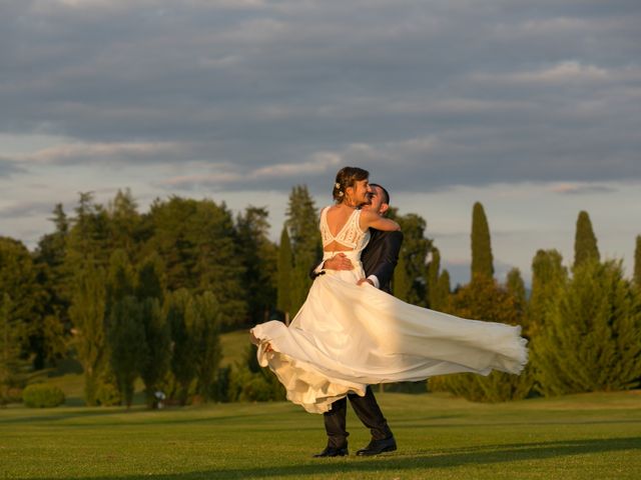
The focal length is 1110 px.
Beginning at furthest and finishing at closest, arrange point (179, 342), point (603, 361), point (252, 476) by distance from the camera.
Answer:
1. point (179, 342)
2. point (603, 361)
3. point (252, 476)

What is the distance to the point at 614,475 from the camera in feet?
28.7

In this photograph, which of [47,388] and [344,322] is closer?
[344,322]

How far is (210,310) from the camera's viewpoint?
203ft

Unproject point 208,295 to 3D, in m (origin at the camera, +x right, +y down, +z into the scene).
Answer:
(-6.41, 3.19, 63.47)

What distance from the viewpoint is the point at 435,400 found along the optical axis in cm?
5109

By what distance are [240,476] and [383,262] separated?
3.15 metres

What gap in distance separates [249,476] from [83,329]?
5729cm

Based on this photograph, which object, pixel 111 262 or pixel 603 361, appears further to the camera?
pixel 111 262

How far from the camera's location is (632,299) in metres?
42.6

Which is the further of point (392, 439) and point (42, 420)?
point (42, 420)

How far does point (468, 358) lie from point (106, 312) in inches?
2192

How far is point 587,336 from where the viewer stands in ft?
139

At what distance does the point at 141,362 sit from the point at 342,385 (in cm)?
4639

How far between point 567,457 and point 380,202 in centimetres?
316

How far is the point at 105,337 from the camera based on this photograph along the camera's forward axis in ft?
202

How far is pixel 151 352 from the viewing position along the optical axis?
184 feet

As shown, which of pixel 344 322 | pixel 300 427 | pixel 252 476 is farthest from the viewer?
pixel 300 427

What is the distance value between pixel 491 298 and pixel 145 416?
1281 inches

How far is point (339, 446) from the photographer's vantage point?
434 inches

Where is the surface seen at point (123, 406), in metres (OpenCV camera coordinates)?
(-10.46, 8.86, 58.72)

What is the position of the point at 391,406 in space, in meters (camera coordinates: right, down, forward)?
(2.93, 6.91, 45.81)

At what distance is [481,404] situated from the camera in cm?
4316
